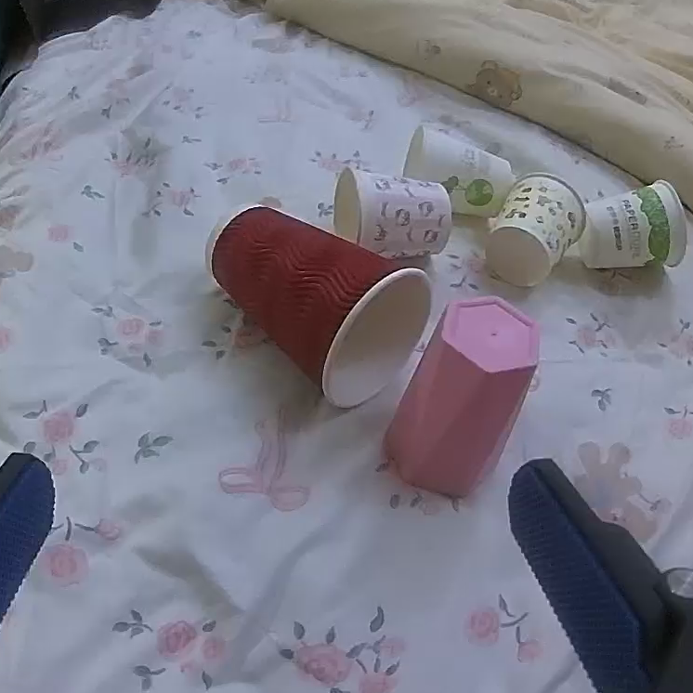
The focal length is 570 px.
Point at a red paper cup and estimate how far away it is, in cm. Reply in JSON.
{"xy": [350, 315], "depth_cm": 27.5}
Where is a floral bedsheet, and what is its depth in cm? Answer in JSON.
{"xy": [257, 642], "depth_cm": 22.6}
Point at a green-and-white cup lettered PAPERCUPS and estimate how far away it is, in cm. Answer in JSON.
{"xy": [639, 227], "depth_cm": 37.8}
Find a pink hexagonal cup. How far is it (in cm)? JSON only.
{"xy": [464, 399], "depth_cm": 24.8}
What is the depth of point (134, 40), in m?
0.666
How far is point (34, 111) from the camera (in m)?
0.512
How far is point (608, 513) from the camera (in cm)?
26.9
